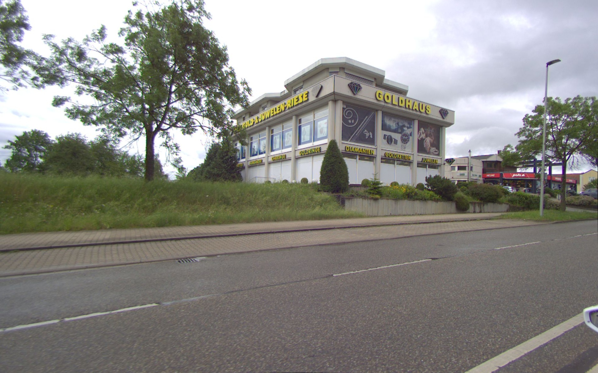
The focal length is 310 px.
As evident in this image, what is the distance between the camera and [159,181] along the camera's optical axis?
16.6 metres

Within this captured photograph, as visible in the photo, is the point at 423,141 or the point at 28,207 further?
the point at 423,141

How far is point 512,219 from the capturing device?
18.9m

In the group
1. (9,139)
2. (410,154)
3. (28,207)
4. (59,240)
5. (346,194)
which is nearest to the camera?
(59,240)

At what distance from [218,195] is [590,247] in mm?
15215

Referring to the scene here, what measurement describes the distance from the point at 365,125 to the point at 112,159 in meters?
74.7

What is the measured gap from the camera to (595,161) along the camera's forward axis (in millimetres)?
23856

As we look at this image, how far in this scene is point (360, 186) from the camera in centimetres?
2300

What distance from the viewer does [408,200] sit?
2321 centimetres

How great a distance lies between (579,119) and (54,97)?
34.0m

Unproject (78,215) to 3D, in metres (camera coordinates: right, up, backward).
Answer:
(-8.04, -0.94, -11.08)

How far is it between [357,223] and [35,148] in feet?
268

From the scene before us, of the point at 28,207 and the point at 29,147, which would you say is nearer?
the point at 28,207

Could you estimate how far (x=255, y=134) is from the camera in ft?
137

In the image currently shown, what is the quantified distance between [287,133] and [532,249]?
27250 millimetres

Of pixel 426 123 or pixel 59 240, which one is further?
pixel 426 123

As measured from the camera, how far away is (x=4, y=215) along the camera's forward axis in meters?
10.7

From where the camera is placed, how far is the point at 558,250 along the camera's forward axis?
8426 mm

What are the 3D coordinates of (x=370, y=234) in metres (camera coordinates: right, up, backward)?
(2.61, -1.68, -11.63)

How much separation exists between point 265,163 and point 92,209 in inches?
970

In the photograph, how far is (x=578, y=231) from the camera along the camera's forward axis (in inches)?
508

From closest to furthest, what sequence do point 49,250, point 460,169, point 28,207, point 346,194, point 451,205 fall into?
point 49,250 < point 28,207 < point 346,194 < point 451,205 < point 460,169

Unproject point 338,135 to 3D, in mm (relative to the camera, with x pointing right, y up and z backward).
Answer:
(3220, 4377, -26376)
